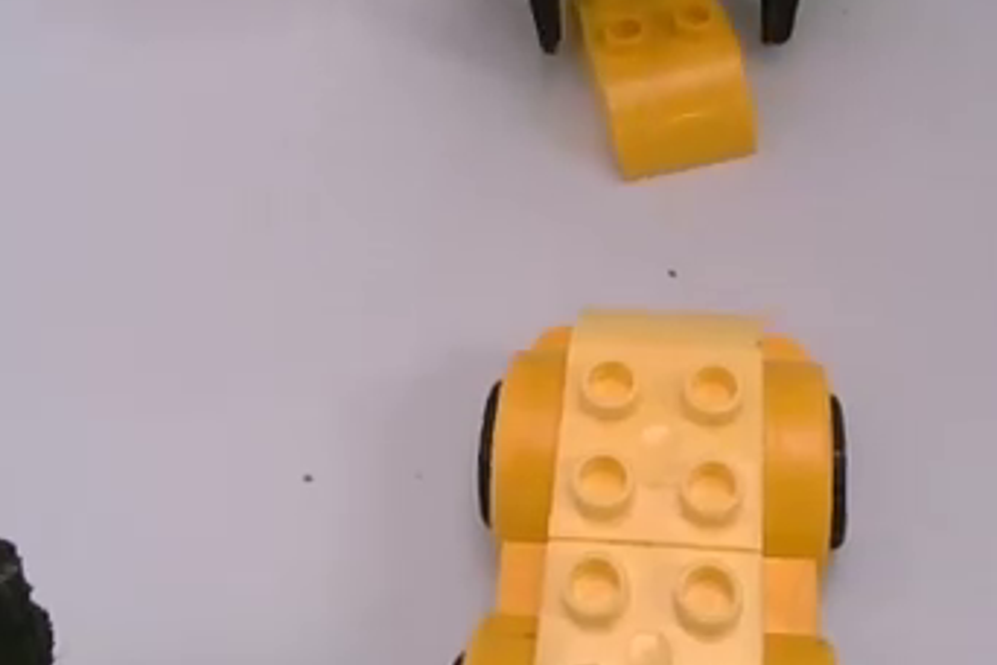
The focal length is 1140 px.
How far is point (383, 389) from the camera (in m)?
0.228
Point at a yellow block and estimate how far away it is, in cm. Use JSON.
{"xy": [660, 42], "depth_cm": 25.4}
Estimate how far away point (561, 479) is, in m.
0.172
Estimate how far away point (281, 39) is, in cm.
29.0
